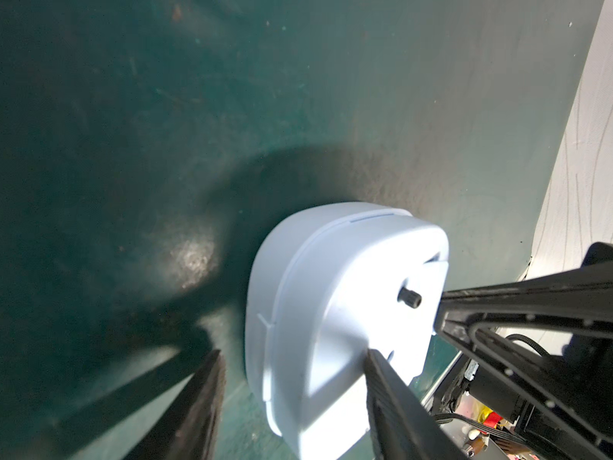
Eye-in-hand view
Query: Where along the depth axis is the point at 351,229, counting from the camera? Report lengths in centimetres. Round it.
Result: 9 centimetres from the camera.
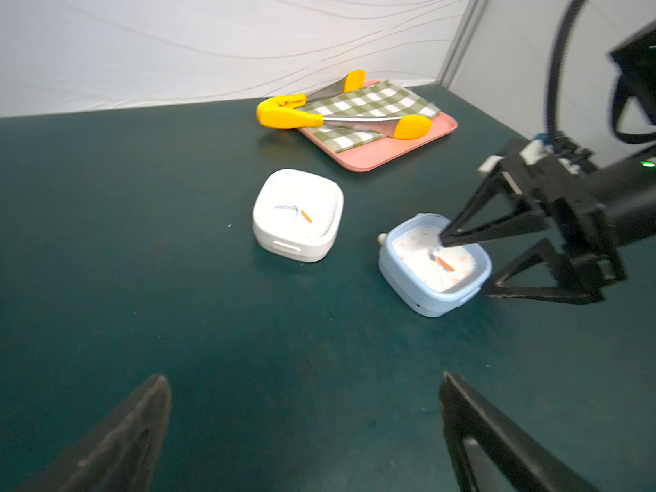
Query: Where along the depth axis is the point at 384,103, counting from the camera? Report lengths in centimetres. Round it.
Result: 55 centimetres from the camera.
